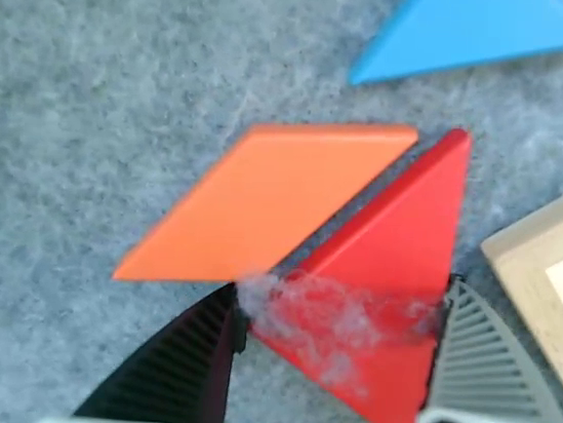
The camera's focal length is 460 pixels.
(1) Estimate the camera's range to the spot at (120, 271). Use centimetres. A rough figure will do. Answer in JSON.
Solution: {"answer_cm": 11}
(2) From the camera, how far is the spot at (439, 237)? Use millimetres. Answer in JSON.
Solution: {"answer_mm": 104}
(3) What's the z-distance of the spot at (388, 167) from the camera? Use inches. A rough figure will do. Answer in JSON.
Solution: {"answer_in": 4}
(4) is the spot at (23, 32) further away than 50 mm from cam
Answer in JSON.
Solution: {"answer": true}
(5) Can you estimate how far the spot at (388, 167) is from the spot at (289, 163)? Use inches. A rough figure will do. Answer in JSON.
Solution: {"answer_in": 1}
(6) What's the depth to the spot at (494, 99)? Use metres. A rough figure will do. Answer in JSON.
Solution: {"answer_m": 0.10}
